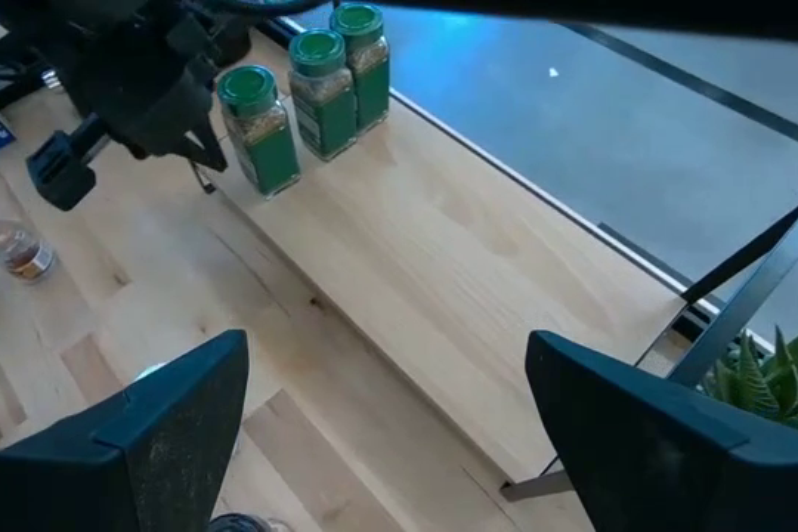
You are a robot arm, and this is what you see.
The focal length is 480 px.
Q: How distant is the small green plant at (764, 387) from the gripper fingertips (millimeters)? Number only.
A: 319
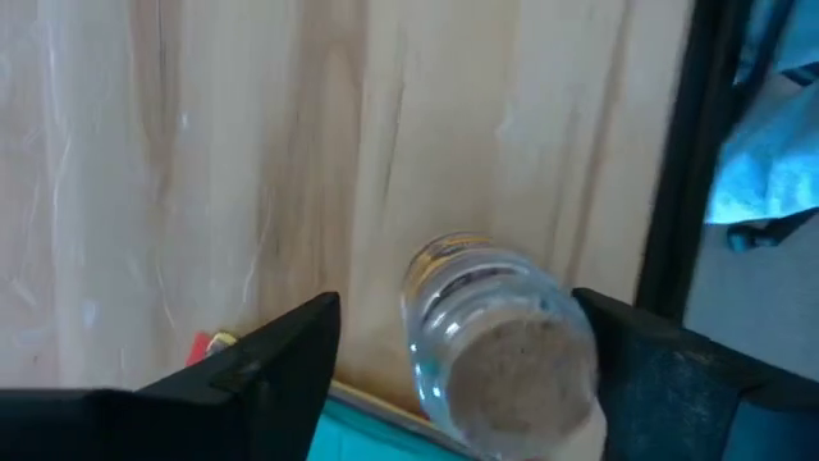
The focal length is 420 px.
Q: How distant is the jar at (506, 346) from the gripper fingertips (millimeters)? Number only.
A: 30
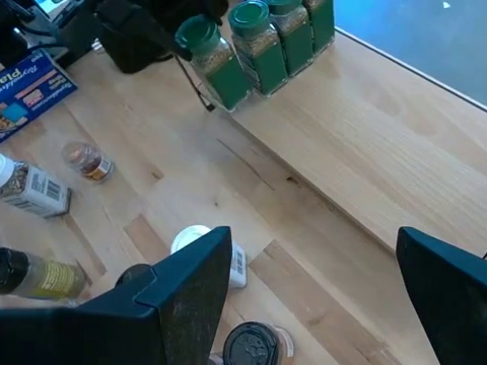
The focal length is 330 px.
Q: How distant is the white-topped jar at (23, 188) from the gripper fingertips (millimeters)? Number only.
A: 436
